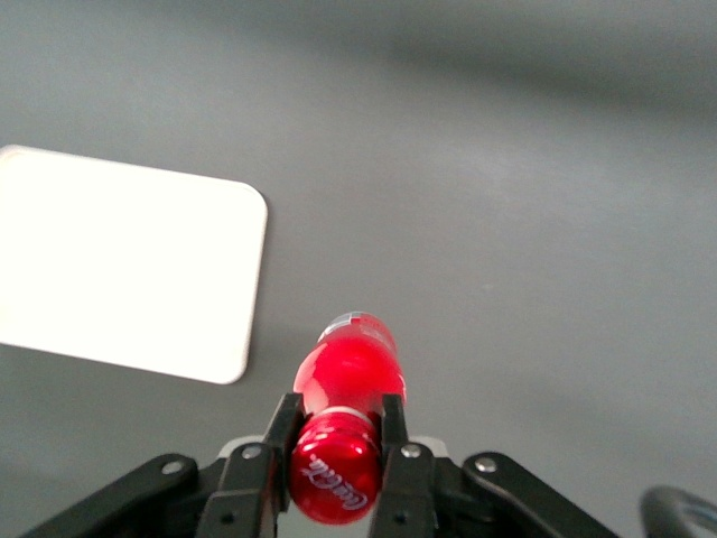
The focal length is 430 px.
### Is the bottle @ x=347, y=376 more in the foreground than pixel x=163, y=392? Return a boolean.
true

